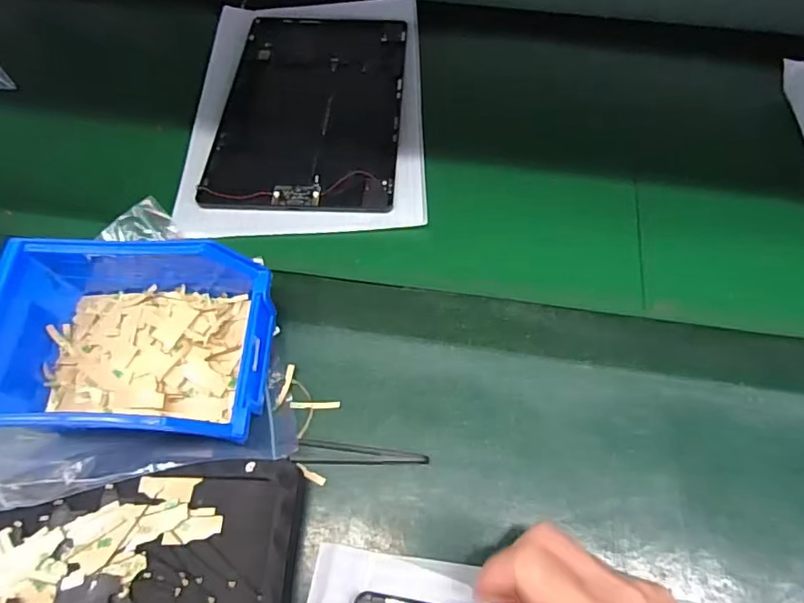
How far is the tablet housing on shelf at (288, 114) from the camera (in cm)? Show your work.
Edges: (217, 126), (400, 125)
Actual span: about 16.3 cm
Apparent span = sqrt((400 - 217)^2 + (126 - 125)^2) = 183 px
Focal length: about 520 px
Depth = focal length * actual span / apparent span = 520 * 16.3 / 183 = 46.3 cm
